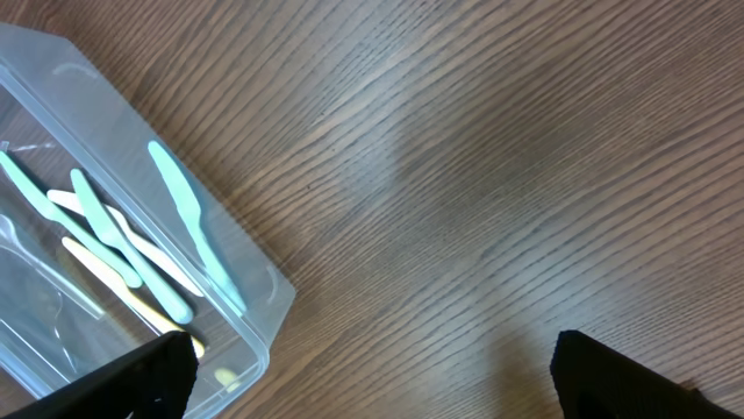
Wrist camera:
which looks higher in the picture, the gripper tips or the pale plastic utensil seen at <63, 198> The pale plastic utensil seen at <63, 198> is higher in the picture.
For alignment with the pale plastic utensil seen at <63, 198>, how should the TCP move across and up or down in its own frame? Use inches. It's 11.4 in left and 2.6 in down.
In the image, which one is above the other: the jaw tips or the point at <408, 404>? In the image, the jaw tips are above the point at <408, 404>.
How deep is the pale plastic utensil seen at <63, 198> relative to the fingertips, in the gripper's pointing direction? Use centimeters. Approx. 24.9 cm.
